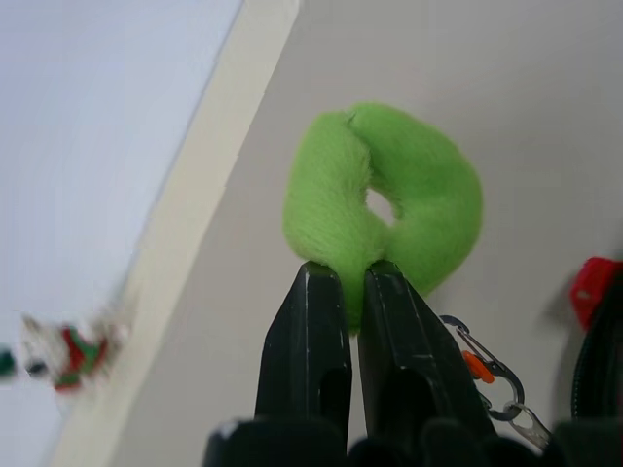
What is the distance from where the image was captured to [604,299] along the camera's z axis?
119 mm

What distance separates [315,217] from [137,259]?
1.559 feet

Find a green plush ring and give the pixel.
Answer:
(389, 199)

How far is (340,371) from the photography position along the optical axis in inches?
2.40

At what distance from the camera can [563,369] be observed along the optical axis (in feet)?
0.432

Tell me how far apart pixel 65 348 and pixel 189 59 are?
0.405 meters

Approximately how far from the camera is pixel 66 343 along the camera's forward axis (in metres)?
0.366

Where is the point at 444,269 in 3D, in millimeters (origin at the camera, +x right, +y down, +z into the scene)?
(35, 9, 102)

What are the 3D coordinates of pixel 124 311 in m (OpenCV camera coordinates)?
(-0.217, 0.089, 0.443)

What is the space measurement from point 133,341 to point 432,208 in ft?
1.371

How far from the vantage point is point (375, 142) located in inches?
4.02

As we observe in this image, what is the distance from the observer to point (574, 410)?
120mm

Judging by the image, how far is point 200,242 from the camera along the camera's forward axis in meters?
0.392

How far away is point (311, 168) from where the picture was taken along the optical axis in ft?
0.318

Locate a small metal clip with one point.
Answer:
(519, 390)

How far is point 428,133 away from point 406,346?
6.3 centimetres

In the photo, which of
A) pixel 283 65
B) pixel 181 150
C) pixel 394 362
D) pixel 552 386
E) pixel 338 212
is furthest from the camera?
pixel 181 150

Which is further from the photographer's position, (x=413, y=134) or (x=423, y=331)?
(x=413, y=134)
